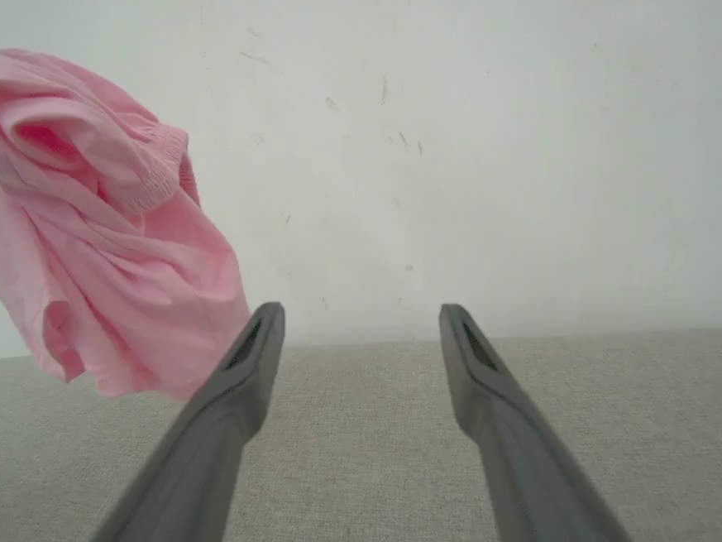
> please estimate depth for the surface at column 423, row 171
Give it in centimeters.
Estimated at 48.8 centimeters.
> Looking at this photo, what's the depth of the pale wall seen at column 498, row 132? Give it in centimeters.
The pale wall seen at column 498, row 132 sits about 45.6 centimeters away.
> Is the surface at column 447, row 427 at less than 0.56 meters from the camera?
Yes.
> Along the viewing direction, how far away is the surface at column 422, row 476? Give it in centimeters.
Roughly 26.8 centimeters.
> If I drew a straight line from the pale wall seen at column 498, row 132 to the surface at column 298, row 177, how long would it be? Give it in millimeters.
approx 244 millimeters
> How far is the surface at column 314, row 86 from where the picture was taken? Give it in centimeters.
46.4 centimeters from the camera.
